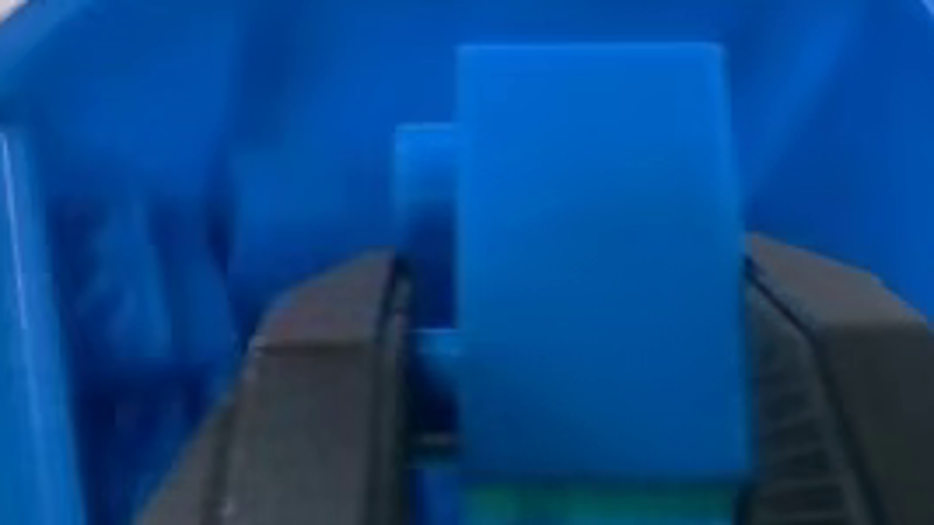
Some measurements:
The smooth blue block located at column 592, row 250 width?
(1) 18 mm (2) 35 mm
1
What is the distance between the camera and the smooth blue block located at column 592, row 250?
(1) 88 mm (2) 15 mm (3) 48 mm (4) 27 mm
1
